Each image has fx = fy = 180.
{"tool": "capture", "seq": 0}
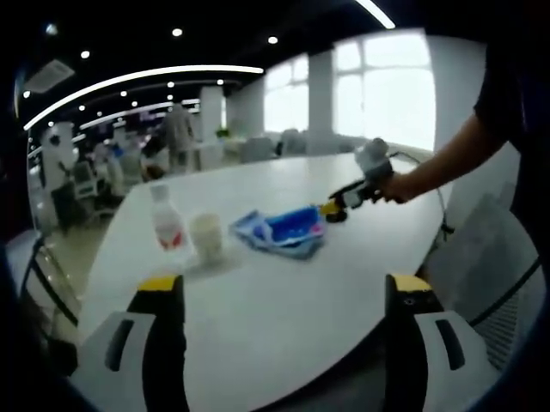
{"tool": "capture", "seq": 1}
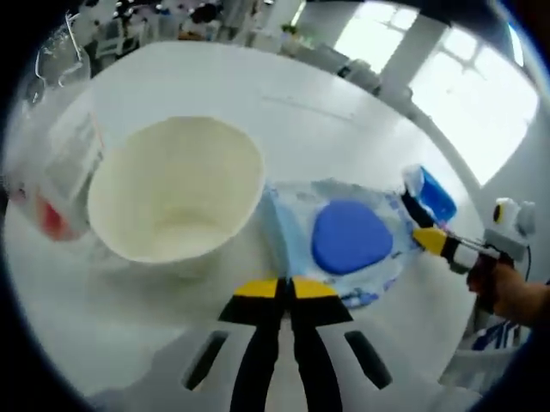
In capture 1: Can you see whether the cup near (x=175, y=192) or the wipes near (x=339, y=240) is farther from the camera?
wipes
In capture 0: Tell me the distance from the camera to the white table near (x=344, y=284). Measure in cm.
28.6
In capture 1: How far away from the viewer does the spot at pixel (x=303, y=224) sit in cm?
15.4
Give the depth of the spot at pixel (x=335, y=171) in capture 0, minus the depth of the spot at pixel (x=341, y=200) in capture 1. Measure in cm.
87.8
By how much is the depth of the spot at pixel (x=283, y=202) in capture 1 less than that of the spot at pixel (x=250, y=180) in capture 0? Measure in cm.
71.0
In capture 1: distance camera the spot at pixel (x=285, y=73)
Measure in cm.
44.5
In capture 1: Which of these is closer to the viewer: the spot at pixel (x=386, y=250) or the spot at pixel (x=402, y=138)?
spot at pixel (x=386, y=250)
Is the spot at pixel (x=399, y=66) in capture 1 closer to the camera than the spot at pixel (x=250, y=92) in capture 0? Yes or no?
yes
